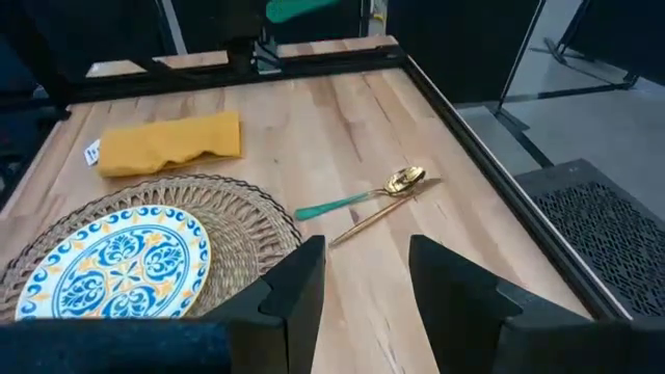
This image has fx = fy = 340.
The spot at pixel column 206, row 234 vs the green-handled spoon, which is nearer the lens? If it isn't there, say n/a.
Closer: the spot at pixel column 206, row 234
